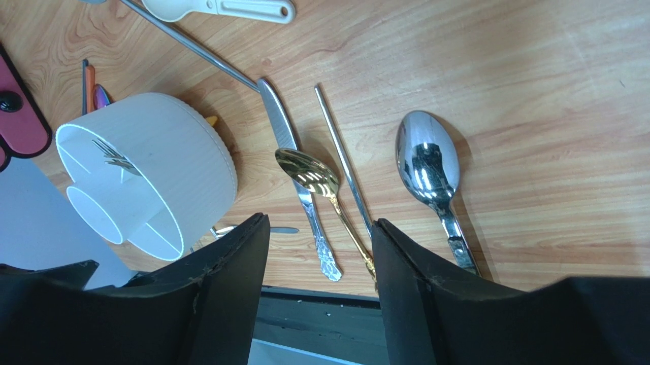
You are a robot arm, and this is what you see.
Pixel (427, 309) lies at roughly 6.9 cm from the camera.
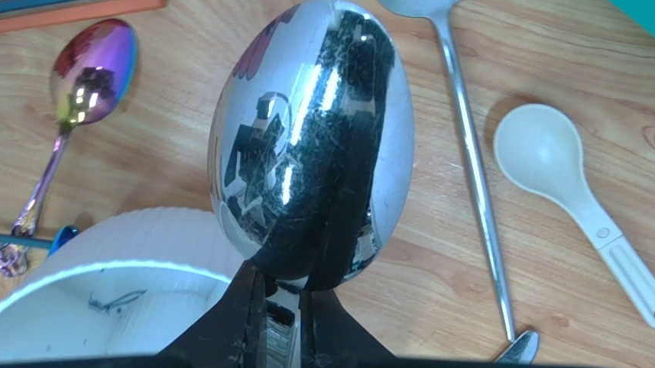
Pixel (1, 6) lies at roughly 23.3 cm from the camera.
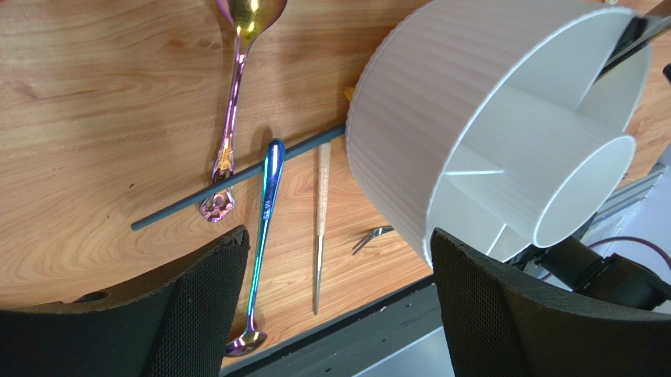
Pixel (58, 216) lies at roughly 16.6 cm from the camera.
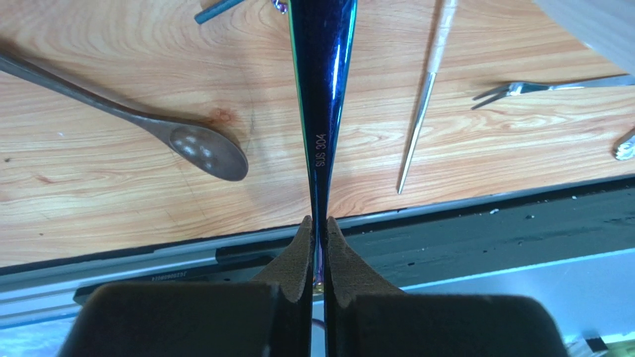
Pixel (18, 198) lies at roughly 22.1 cm from the camera.
